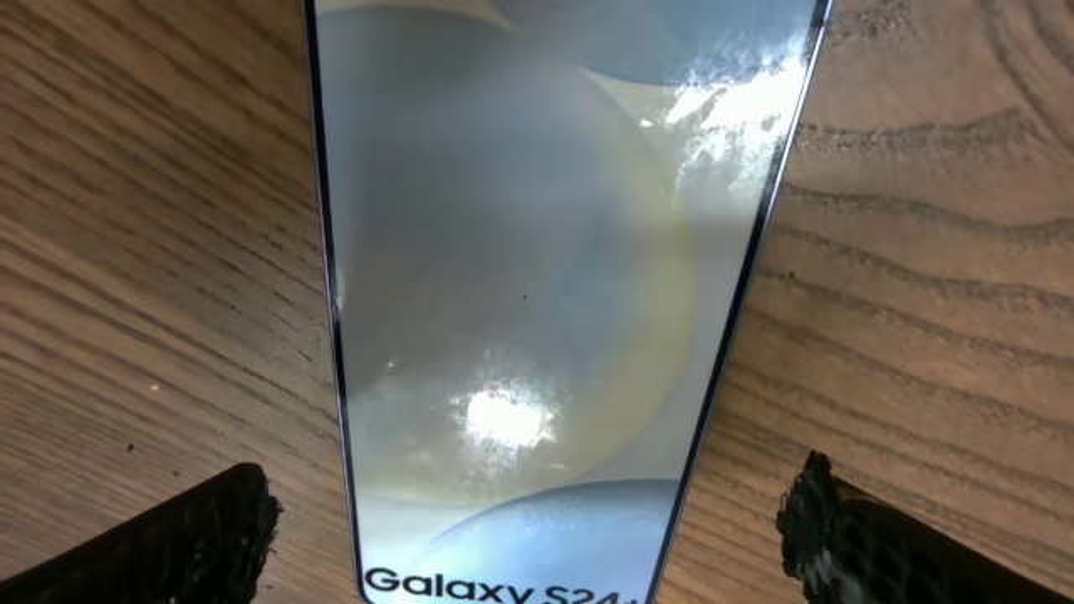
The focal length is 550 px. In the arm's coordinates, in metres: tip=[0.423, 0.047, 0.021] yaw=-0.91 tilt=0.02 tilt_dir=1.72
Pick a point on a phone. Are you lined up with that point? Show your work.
Phone: pixel (554, 133)
Spot straight below the gripper: (535, 428)
Gap right in the picture ≈ 0.002 m
Gap up in the picture ≈ 0.058 m
Picture right, in the arm's axes = (cos(yaw), sin(yaw)) = (cos(-0.91), sin(-0.91)) = (0.614, -0.790)
Picture up, in the arm's axes = (-sin(yaw), cos(yaw)) = (0.790, 0.614)
Move = gap right × picture right + gap up × picture up = 0.002 × (0.614, -0.790) + 0.058 × (0.790, 0.614) = (0.047, 0.034) m
Goal = tip + move = (0.423, 0.047) + (0.047, 0.034) = (0.470, 0.081) m
Distance to move = √(0.047² + 0.034²) = 0.058 m
Lined up (within 0.02 m)? 0.058 ≥ 0.02, so no
